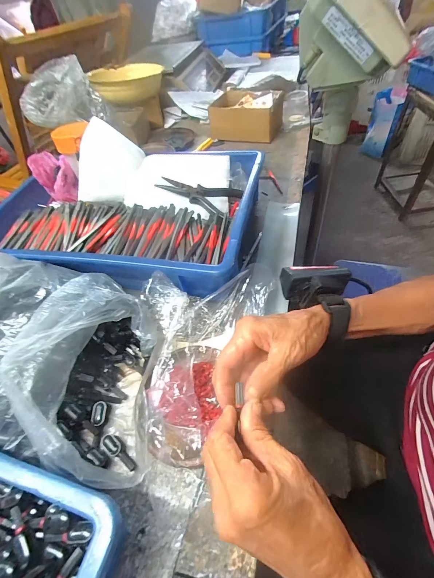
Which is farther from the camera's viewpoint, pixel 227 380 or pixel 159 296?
pixel 159 296

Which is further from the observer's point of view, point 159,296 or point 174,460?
point 159,296

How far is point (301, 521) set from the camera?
15.8 centimetres

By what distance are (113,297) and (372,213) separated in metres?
1.438

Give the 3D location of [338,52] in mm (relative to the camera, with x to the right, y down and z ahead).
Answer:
(169, -330, 390)

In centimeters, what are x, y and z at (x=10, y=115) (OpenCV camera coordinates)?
(-55.1, -46.3, 74.6)

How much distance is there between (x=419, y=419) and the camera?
0.279 m

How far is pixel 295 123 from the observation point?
0.673 m

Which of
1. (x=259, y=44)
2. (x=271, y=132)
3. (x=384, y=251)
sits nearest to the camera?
(x=271, y=132)

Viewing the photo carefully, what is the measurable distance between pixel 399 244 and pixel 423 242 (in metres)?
0.094

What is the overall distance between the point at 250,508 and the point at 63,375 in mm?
223

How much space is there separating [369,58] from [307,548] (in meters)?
0.529

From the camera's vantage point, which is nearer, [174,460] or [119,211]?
[174,460]

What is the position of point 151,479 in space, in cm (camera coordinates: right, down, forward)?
(-6.0, 17.7, 25.9)

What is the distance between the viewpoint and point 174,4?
1.011 metres

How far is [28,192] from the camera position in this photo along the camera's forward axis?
1.602ft

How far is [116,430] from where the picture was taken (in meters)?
0.289

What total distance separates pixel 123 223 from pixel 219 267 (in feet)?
0.606

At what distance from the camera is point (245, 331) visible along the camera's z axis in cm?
24.5

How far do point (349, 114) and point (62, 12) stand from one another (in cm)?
121.2

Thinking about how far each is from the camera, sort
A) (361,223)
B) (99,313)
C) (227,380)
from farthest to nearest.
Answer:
1. (361,223)
2. (99,313)
3. (227,380)

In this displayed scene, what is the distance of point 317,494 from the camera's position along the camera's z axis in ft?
0.568

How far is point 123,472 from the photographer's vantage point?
0.874 ft
